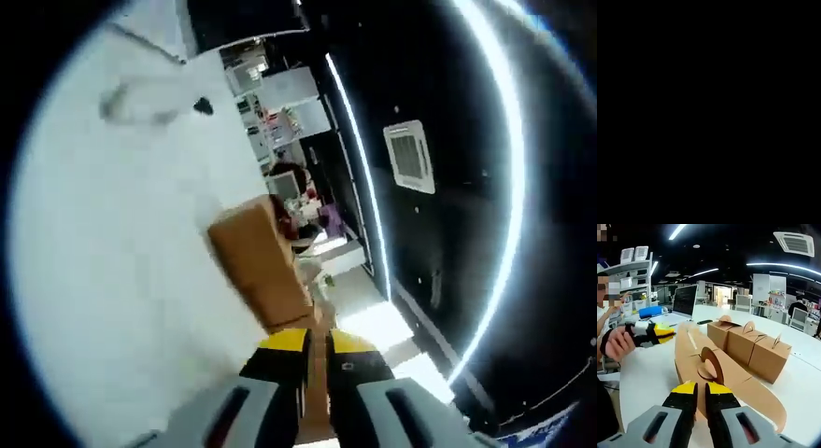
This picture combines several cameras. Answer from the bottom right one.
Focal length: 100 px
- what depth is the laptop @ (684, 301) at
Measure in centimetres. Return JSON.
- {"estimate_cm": 72.7}
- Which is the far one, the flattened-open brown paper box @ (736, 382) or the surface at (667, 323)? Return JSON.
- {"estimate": "surface at (667, 323)"}
